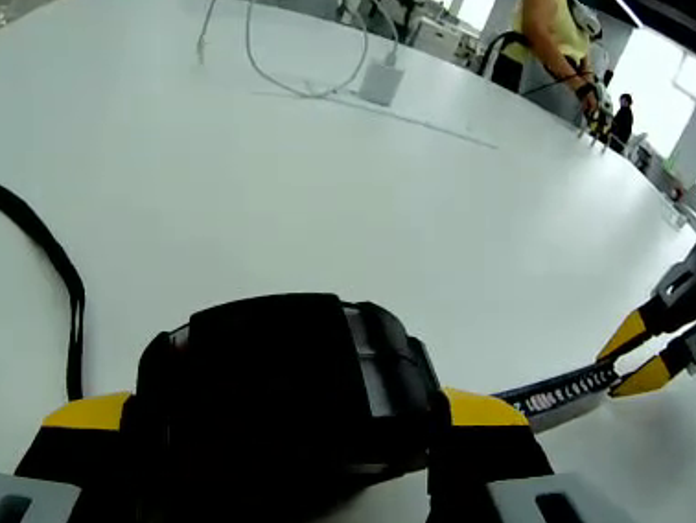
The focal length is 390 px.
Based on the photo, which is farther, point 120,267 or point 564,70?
point 564,70

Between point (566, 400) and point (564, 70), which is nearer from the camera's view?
point (566, 400)

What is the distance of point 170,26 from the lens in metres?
0.485

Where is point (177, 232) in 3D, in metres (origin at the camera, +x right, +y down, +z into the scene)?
(-0.098, -0.015, 0.211)

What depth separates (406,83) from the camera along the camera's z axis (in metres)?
0.655

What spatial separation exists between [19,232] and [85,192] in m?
0.056

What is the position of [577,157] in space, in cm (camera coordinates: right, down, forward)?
(60.5, -24.7, 86.3)

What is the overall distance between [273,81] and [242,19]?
0.352 meters

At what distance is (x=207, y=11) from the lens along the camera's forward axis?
0.618 m

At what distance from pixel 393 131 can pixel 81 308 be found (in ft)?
1.286

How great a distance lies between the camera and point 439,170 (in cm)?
41.2

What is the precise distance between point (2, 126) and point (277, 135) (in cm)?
24.7

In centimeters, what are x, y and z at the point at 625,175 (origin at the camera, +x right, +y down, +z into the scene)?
(98.6, -26.0, 109.2)

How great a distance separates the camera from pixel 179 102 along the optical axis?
318 mm

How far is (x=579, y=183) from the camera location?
2.195 ft

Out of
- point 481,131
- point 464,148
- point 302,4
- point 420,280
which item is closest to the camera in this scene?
point 420,280

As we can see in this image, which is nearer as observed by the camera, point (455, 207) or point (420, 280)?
point (420, 280)

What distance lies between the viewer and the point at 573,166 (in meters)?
0.757

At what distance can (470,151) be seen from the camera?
19.89 inches

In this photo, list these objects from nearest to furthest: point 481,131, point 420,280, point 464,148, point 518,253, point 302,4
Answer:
point 420,280 → point 518,253 → point 464,148 → point 481,131 → point 302,4

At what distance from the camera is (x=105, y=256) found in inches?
7.04

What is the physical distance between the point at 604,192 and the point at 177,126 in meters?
0.849

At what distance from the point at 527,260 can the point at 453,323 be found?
146 millimetres
